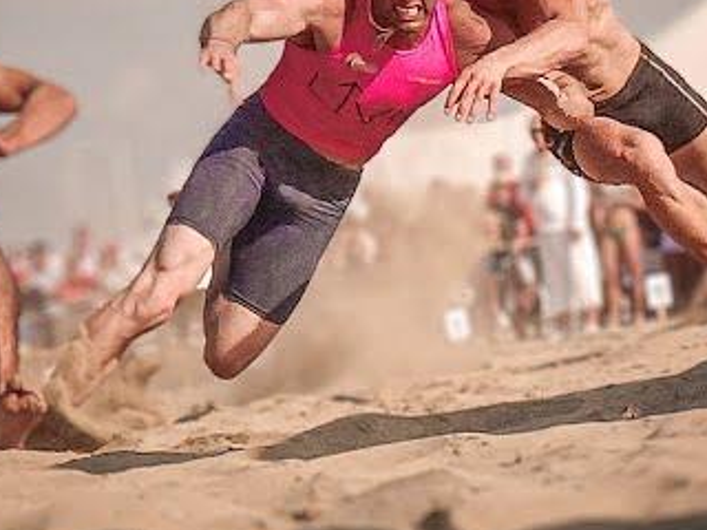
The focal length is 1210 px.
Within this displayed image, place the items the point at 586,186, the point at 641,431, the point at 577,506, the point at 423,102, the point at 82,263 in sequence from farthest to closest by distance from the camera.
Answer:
the point at 82,263 → the point at 586,186 → the point at 423,102 → the point at 641,431 → the point at 577,506

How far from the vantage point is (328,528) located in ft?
9.23

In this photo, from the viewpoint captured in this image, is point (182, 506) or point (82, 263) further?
point (82, 263)

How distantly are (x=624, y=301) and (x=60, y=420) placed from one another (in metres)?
7.53

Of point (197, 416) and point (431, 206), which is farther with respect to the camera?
point (431, 206)

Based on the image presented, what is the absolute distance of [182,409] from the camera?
7.10m

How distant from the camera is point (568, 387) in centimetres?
543

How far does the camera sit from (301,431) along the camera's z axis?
4.88 m

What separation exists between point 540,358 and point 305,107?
11.1ft

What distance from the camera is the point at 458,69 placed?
14.7 ft

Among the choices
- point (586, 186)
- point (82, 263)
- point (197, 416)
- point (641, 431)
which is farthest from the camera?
point (82, 263)

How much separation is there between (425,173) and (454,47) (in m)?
18.5

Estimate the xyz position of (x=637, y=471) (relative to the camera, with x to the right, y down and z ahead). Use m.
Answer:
(0.69, 0.50, 3.06)

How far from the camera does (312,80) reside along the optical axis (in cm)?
452

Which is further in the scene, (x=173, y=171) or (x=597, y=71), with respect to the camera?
(x=173, y=171)

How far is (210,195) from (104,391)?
2205 millimetres

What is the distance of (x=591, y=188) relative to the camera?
11.1 metres

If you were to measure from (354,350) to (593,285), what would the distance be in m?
2.74

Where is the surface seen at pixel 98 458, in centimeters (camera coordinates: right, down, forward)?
(-89, 67, 421)

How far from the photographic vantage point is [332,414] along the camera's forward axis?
18.6 feet

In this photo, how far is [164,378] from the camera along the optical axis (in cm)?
1016

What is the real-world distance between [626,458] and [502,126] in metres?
19.4

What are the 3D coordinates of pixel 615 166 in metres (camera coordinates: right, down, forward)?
(1.01, -0.38, 4.77)
